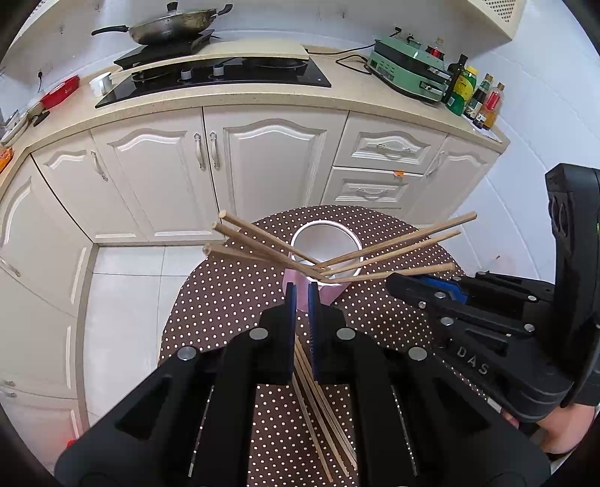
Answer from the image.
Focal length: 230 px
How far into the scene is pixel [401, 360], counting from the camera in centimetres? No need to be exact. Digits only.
6
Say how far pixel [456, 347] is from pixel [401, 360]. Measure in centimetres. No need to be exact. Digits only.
4
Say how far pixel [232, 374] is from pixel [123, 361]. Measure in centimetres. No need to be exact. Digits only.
113
